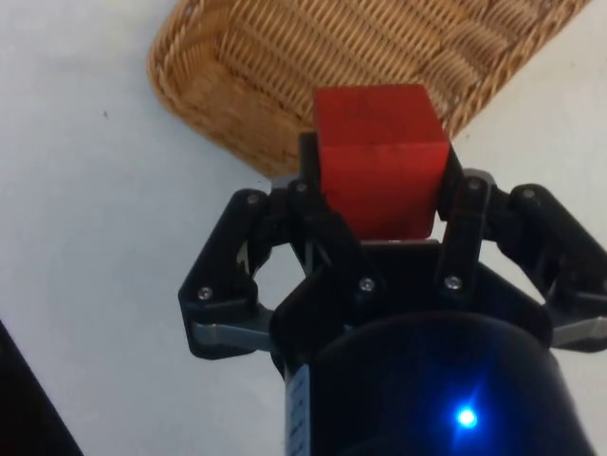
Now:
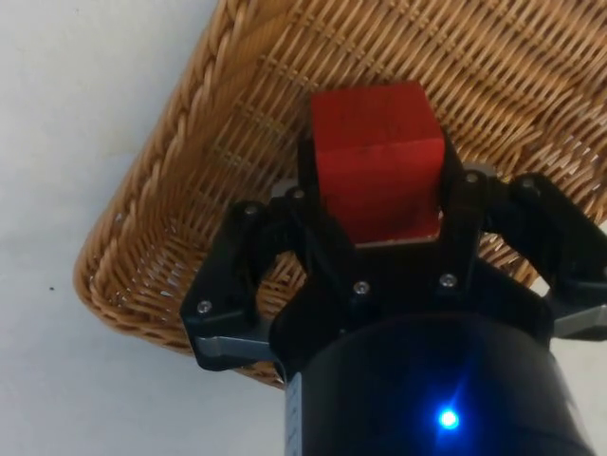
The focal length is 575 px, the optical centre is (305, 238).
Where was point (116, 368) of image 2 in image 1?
[147, 203]
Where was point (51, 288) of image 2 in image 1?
[106, 114]
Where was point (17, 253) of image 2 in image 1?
[84, 77]
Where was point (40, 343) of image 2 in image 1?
[87, 171]
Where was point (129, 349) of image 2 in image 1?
[161, 183]
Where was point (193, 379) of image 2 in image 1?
[210, 220]
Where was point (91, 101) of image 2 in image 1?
out of view
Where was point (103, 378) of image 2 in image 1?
[135, 213]
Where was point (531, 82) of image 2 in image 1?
out of view
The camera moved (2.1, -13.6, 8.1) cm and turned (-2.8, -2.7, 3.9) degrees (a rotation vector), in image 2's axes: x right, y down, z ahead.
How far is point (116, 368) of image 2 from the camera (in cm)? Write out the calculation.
Match in image 1: (147, 203)
Lens distortion: small
Corrected for the turn = (147, 203) rotated by (2.8, 2.7, -3.9) degrees = (172, 185)
Parallax in y = 185 − 368 = -183 px
Pixels from centre = 185 − 238 = -53 px
Depth = (focal length × move down − pixels from centre × move ahead) / parallax = (575 × (-13.6) − (-53) × 8.1) / (-183) = (-7820 − (-429.3)) / (-183) = -7390.7 / (-183) = 40.4 cm
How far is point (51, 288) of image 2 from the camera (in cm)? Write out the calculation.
Match in image 1: (106, 114)
Lens distortion: small
Corrected for the turn = (106, 114) rotated by (2.8, 2.7, -3.9) degrees = (125, 99)
Parallax in y = 99 − 288 = -189 px
Pixels from centre = 99 − 238 = -139 px
Depth = (focal length × move down − pixels from centre × move ahead) / parallax = (575 × (-13.6) − (-139) × 8.1) / (-189) = (-7820 − (-1125.9)) / (-189) = -6694.1 / (-189) = 35.4 cm
